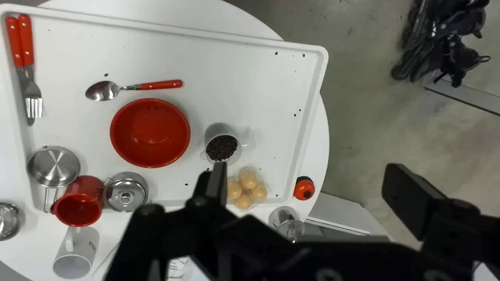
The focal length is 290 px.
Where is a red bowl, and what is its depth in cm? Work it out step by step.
Location: (150, 133)
Edge pixels: (109, 133), (190, 133)
Size in pixels = 190 - 109 = 81 px
Real size: about 16.5 cm
Depth = focal length * real size / size in pixels = 290 * 16.5 / 81 = 59.1 cm
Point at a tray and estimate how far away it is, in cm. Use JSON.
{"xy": [254, 90], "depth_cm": 67.8}
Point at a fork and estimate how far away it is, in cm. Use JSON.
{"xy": [27, 54], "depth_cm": 53.1}
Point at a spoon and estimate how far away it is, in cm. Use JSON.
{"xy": [134, 87], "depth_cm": 60.5}
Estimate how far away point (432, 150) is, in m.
2.005
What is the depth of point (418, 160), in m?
2.021
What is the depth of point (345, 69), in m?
1.551
